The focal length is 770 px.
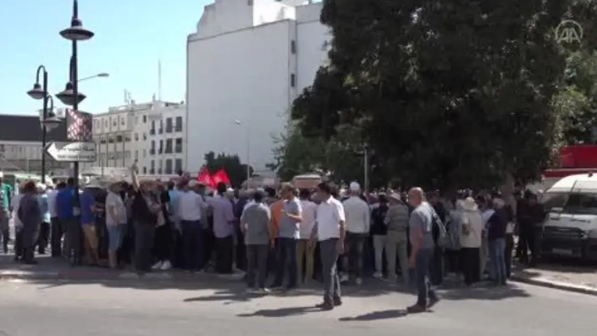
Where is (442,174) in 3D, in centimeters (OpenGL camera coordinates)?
(367, -16, -1966)

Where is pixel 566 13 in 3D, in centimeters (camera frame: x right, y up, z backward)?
(618, 357, -1788)

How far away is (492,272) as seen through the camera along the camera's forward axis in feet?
50.2

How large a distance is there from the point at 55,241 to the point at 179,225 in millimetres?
3873

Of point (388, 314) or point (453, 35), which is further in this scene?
point (453, 35)

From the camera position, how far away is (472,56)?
16.7 m

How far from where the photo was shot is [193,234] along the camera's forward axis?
15274mm

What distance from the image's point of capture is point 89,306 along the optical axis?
1142cm

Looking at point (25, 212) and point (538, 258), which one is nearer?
point (25, 212)

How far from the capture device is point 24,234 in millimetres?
15771

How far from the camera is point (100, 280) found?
47.0ft

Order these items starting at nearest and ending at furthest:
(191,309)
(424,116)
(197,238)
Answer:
(191,309) < (197,238) < (424,116)

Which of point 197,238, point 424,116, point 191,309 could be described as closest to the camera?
point 191,309

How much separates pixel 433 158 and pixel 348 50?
11.3 ft

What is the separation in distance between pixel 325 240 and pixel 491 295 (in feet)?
13.3

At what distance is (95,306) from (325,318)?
3.47 meters

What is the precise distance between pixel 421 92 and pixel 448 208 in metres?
3.15

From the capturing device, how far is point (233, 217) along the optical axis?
14875mm

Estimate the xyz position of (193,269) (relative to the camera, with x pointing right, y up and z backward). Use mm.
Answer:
(-2117, -2050, -15379)

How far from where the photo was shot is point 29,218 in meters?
15.5

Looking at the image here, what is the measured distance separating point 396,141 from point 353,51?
291 centimetres

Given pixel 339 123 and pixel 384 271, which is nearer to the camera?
pixel 384 271

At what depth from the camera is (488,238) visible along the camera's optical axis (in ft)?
49.6
